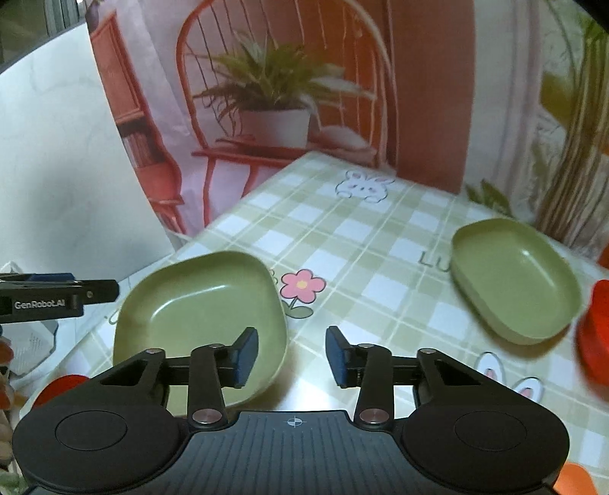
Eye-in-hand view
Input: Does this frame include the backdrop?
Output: Yes.
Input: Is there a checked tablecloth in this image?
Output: Yes.
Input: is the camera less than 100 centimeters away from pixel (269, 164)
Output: Yes.
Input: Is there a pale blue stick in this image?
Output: No.
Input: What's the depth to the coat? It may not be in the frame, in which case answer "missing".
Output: missing
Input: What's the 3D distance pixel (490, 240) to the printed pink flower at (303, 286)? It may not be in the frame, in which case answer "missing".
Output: 21.9 centimeters.
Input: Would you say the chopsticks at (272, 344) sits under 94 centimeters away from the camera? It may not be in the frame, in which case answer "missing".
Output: missing
